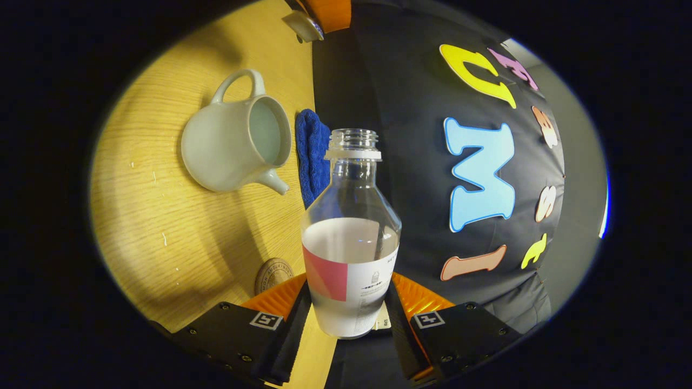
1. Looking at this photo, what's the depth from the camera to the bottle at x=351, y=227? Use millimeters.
Measured from the camera, the bottle at x=351, y=227 is 78 millimeters away.
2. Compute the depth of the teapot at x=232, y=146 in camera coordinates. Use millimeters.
Measured from the camera, the teapot at x=232, y=146 is 77 millimeters away.
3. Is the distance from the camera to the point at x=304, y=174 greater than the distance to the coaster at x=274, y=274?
Yes
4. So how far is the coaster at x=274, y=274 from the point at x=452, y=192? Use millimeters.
A string stretched from the coaster at x=274, y=274 to the point at x=452, y=192 would measure 464 millimeters.
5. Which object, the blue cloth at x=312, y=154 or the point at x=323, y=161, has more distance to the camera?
Comparing the blue cloth at x=312, y=154 with the point at x=323, y=161, the object at greater depth is the point at x=323, y=161.
